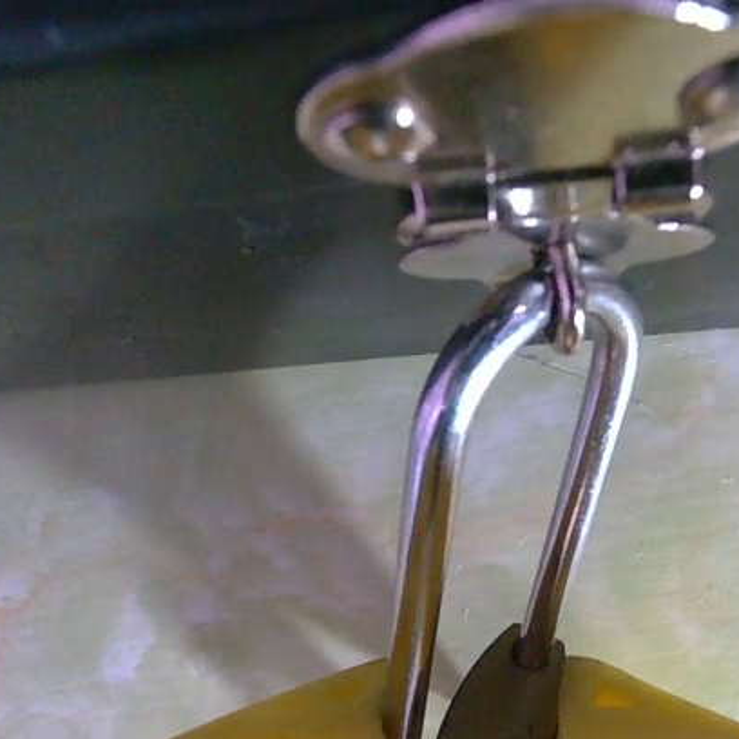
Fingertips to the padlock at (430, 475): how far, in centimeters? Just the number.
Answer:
3.9
